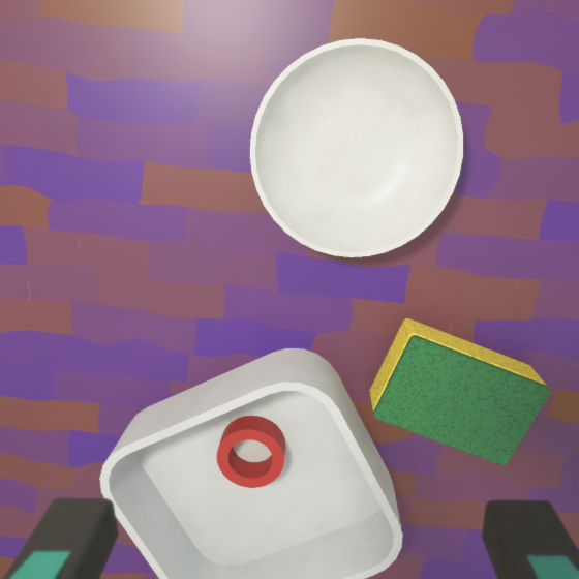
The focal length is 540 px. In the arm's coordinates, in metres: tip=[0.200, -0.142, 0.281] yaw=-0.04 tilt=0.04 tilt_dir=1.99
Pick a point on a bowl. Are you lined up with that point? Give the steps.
Bowl: pixel (357, 148)
Spot straight below the gripper: (315, 230)
Error right in the picture ≈ 0.026 m
Error up in the picture ≈ 0.047 m
Picture right, in the arm's axes = (cos(yaw), sin(yaw)) = (cos(-0.04), sin(-0.04)) = (0.999, -0.040)
Picture up, in the arm's axes = (-sin(yaw), cos(yaw)) = (0.040, 0.999)
Move = error right × picture right + error up × picture up = 0.026 × (0.999, -0.040) + 0.047 × (0.040, 0.999) = (0.028, 0.046) m
Goal = tip + move = (0.200, -0.142) + (0.028, 0.046) = (0.228, -0.096) m
Length of the move = √(0.028² + 0.046²) = 0.054 m
Lined up (within 0.02 m)? 0.054 ≥ 0.02, so no
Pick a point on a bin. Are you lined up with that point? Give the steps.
Bin: pixel (271, 520)
Spot straight below the gripper: (315, 230)
Error right in the picture ≈ -0.039 m
Error up in the picture ≈ -0.234 m
Picture right, in the arm's axes = (cos(yaw), sin(yaw)) = (cos(-0.04), sin(-0.04)) = (0.999, -0.040)
Picture up, in the arm's axes = (-sin(yaw), cos(yaw)) = (0.040, 0.999)
Move = error right × picture right + error up × picture up = -0.039 × (0.999, -0.040) + (-0.234) × (0.040, 0.999) = (-0.048, -0.232) m
Goal = tip + move = (0.200, -0.142) + (-0.048, -0.232) = (0.152, -0.374) m
Length of the move = √((-0.048)² + (-0.232)²) = 0.237 m
Lined up (within 0.02 m)? 0.237 ≥ 0.02, so no
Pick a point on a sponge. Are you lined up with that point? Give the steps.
Sponge: pixel (457, 392)
Spot straight below the gripper: (315, 230)
Error right in the picture ≈ 0.089 m
Error up in the picture ≈ -0.104 m
Picture right, in the arm's axes = (cos(yaw), sin(yaw)) = (cos(-0.04), sin(-0.04)) = (0.999, -0.040)
Picture up, in the arm's axes = (-sin(yaw), cos(yaw)) = (0.040, 0.999)
Move = error right × picture right + error up × picture up = 0.089 × (0.999, -0.040) + (-0.104) × (0.040, 0.999) = (0.085, -0.107) m
Goal = tip + move = (0.200, -0.142) + (0.085, -0.107) = (0.285, -0.249) m
Length of the move = √(0.085² + (-0.107)²) = 0.137 m
Lined up (within 0.02 m)? 0.137 ≥ 0.02, so no
